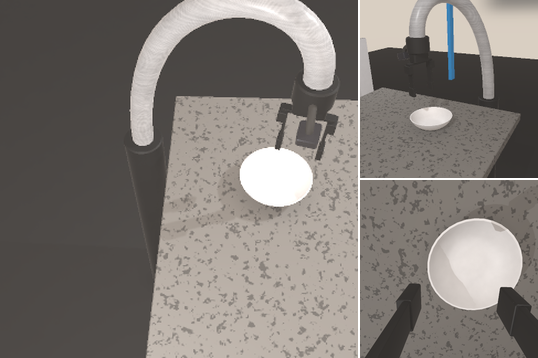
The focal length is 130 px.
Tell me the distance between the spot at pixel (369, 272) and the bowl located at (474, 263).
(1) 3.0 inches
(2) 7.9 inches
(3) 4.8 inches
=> (2) 7.9 inches
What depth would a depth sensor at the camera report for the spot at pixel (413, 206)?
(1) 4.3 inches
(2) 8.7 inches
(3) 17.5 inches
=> (2) 8.7 inches
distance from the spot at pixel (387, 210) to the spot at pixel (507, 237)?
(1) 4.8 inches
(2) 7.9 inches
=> (2) 7.9 inches
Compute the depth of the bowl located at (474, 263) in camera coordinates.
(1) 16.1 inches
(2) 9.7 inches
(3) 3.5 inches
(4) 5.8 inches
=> (2) 9.7 inches
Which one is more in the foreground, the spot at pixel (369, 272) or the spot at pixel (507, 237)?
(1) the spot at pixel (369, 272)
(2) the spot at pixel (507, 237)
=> (2) the spot at pixel (507, 237)
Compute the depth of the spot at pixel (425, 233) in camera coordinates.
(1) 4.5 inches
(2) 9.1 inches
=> (2) 9.1 inches
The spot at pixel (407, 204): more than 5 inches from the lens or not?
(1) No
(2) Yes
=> (2) Yes
